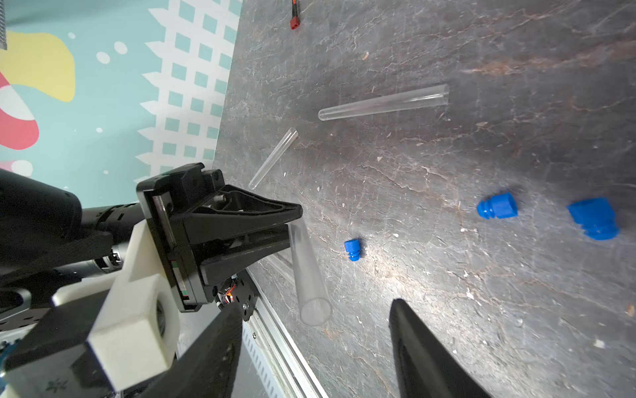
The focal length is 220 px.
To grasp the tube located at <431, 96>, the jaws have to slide right.
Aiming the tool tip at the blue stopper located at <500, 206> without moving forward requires 13 centimetres to the right and 1 centimetre up.
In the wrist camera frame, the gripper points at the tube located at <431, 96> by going up.
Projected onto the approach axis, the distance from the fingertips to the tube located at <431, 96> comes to 15 centimetres.
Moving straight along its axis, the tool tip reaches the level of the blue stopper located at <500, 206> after 7 centimetres.
